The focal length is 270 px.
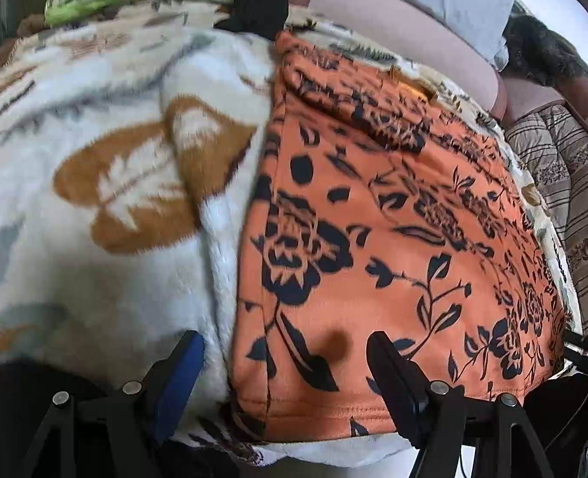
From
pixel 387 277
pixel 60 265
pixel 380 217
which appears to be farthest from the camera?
pixel 380 217

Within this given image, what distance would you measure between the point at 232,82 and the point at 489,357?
311 millimetres

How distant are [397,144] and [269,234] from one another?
0.593ft

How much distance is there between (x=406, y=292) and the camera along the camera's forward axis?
0.150 meters

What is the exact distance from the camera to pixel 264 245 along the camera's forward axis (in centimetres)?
13.2

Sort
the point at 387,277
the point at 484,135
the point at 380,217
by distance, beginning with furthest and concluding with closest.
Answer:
the point at 484,135
the point at 380,217
the point at 387,277

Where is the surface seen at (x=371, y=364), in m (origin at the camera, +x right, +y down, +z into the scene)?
(0.034, 0.053, 0.100)

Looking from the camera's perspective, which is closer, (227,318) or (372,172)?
(227,318)

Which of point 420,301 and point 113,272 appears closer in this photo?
point 113,272

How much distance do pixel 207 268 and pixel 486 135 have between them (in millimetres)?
737

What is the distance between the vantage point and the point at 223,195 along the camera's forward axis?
5.17 inches

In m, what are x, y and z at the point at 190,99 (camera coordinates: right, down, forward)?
(-0.068, -0.095, 0.150)

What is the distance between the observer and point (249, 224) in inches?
5.35

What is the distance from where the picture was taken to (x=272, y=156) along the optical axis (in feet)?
0.564

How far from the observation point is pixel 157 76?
18.6 cm

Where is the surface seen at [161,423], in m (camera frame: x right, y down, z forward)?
(-0.039, 0.053, 0.056)

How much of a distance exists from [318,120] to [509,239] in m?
0.278

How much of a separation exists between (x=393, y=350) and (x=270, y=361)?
0.053 m

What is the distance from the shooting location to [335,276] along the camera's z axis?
0.454ft

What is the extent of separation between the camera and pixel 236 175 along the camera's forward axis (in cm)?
15.3

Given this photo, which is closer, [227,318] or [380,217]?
[227,318]

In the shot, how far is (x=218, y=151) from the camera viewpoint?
0.472ft

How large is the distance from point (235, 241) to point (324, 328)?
0.062 m
